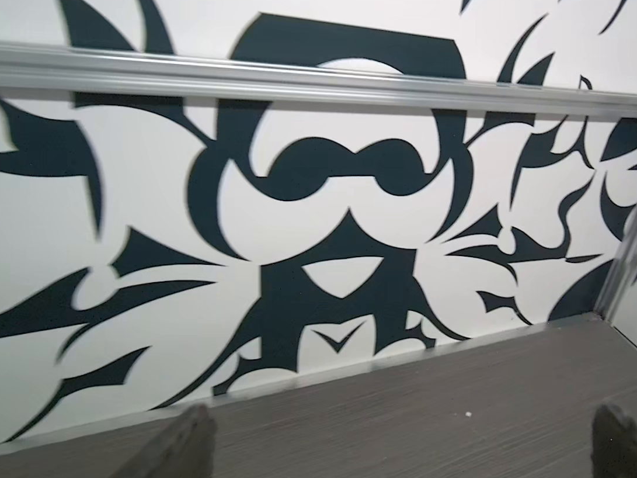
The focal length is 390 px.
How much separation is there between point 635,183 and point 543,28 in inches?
15.23

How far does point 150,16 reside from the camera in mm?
389

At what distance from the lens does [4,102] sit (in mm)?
409

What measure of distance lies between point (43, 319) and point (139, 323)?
0.091 meters

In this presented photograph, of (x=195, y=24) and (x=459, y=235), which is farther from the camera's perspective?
(x=459, y=235)

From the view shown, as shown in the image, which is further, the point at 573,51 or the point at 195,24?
the point at 573,51

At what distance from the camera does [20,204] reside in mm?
455

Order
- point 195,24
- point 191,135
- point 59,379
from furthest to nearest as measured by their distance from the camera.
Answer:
point 59,379
point 191,135
point 195,24

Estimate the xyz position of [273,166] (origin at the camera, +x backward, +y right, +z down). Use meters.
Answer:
(-0.489, -0.049, -0.084)

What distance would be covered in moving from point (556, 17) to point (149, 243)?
572 mm

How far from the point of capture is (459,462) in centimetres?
50.3

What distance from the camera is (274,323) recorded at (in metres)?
0.595

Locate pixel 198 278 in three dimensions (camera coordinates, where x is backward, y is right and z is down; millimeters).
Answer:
(-538, -143, 43)

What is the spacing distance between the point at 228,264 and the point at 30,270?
0.193 metres

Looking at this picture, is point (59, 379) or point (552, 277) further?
point (552, 277)

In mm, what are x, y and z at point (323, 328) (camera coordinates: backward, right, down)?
(-620, 14, 126)

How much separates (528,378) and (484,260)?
0.632ft

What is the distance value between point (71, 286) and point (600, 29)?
0.733 metres

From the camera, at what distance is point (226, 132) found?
459 millimetres

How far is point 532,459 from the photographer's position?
1.646ft

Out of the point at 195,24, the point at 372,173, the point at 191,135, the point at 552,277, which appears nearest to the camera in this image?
the point at 195,24

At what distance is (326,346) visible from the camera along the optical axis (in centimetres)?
63.6

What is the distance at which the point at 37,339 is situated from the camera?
52.8cm
